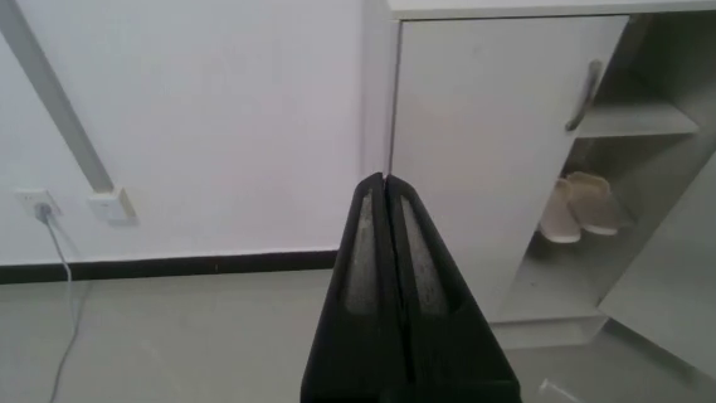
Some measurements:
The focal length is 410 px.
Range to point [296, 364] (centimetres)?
about 106.0 centimetres
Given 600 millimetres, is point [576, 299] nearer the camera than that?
no
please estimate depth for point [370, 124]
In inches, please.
about 30.6 inches
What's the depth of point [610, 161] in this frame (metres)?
about 0.961 metres
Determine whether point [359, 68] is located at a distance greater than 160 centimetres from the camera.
no
